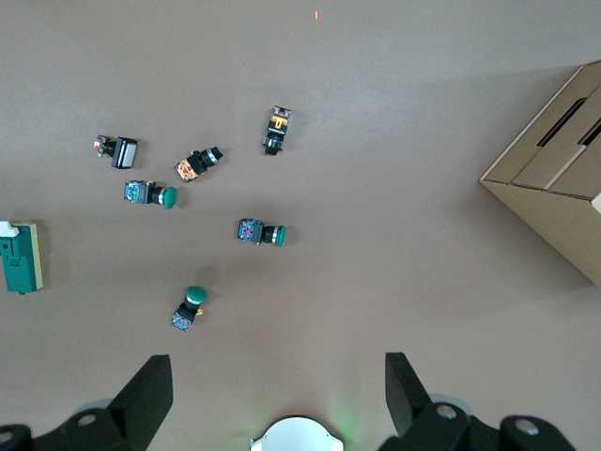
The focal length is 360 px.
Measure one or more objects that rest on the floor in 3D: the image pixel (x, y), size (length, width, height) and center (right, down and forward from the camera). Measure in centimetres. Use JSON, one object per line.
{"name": "small bottle", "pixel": [136, 192], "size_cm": [8.4, 3.8, 3.1], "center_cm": [-25.1, -5.5, 61.6]}
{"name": "small bottle", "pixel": [250, 229], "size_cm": [8.0, 3.8, 2.9], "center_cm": [-6.6, 1.0, 63.1]}

